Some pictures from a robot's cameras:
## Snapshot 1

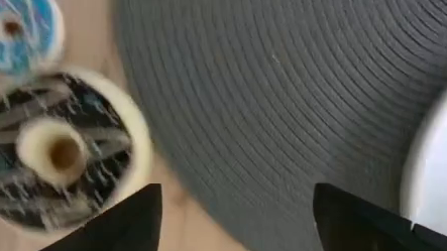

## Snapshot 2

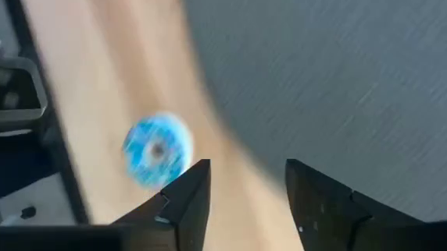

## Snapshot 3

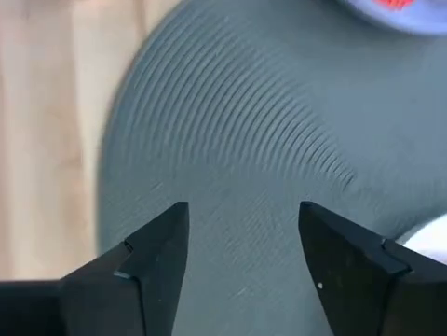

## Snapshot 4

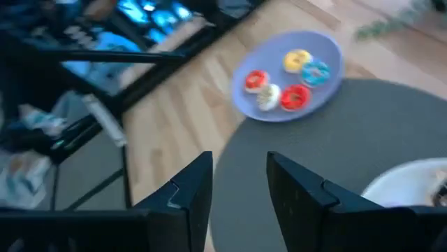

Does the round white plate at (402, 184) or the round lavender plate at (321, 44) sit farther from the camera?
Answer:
round lavender plate
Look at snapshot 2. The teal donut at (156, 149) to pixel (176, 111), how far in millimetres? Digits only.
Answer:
31
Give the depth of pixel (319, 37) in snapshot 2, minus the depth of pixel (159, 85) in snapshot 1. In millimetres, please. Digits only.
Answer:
-27
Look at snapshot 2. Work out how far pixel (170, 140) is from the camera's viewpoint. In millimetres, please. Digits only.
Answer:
179
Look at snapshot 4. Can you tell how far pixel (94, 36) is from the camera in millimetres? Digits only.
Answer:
1566
